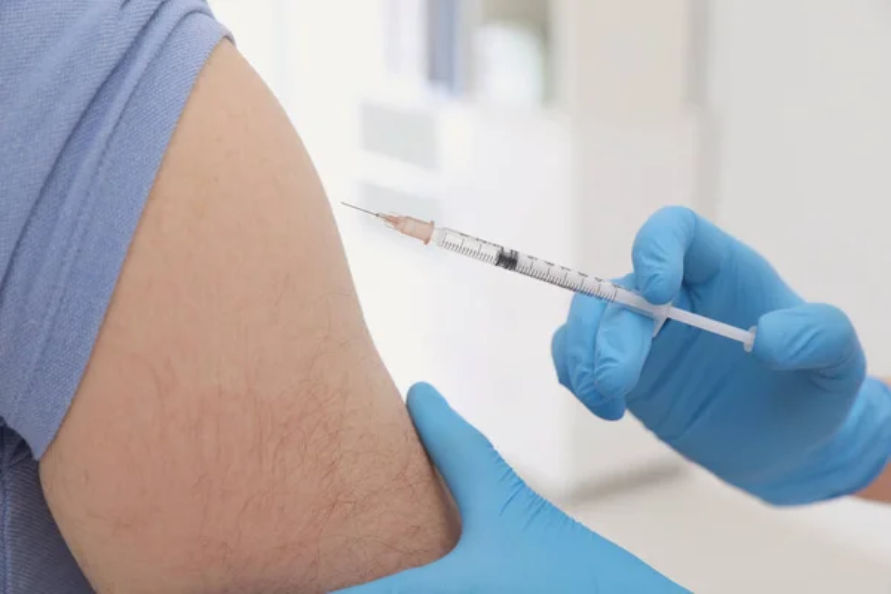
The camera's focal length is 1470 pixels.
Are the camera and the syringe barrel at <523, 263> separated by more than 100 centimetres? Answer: no
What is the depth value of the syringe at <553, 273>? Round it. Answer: 51 centimetres
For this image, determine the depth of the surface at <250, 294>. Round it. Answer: 42 centimetres
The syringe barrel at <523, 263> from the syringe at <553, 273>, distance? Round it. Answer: 1 centimetre
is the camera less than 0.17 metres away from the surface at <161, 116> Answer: no
